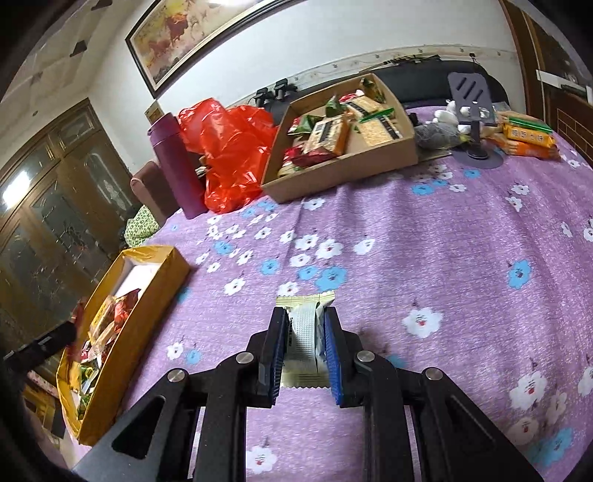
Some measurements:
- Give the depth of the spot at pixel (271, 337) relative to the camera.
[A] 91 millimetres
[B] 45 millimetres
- [A]
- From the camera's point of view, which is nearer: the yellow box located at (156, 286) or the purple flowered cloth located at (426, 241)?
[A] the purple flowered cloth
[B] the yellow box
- [A]
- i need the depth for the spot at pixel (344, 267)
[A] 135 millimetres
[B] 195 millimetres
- [B]
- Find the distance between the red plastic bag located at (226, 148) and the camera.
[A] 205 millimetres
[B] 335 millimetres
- [B]
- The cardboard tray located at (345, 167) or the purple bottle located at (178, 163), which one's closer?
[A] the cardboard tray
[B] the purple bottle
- [A]
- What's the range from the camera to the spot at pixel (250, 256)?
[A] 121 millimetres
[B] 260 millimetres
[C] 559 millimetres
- [B]
